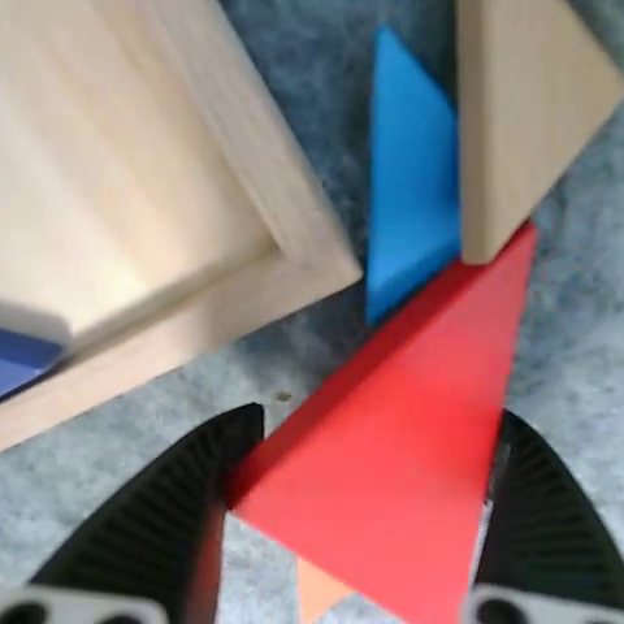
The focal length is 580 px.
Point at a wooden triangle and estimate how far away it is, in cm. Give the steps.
Location: (540, 85)
Edges: (461, 132), (597, 128)
Apparent size = sqrt((597 - 461)**2 + (132 - 128)**2) = 136 px
Physical size ~ 2.0 cm
Distance = focal length * physical size / apparent size = 580 * 2.0 / 136 = 8.5 cm
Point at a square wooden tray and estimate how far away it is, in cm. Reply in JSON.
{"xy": [103, 187], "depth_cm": 10.6}
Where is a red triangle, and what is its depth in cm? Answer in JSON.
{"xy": [384, 468], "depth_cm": 10.3}
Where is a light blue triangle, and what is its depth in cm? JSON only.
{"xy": [415, 189], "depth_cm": 9.4}
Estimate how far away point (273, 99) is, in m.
0.099
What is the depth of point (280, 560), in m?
0.151
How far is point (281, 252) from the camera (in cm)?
10.4
